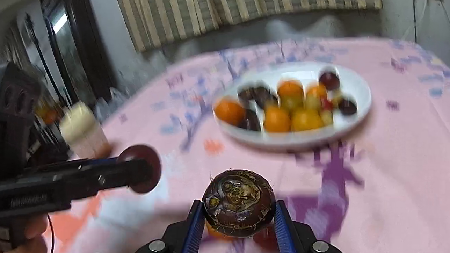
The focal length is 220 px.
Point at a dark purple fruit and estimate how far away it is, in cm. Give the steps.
Location: (239, 199)
Opposite edges: (203, 203), (275, 203)
Size in pixels = 275 − 203 = 72 px
Physical size ≈ 4.0 cm
Distance from the camera = focal length × physical size / size in pixels = 220 × 4.0 / 72 = 12.2 cm
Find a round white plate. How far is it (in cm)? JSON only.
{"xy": [305, 71], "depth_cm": 40.1}
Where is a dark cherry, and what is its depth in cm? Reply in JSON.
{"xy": [347, 108], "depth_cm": 26.5}
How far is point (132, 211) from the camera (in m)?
0.26
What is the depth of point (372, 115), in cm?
27.8
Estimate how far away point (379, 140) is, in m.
0.24
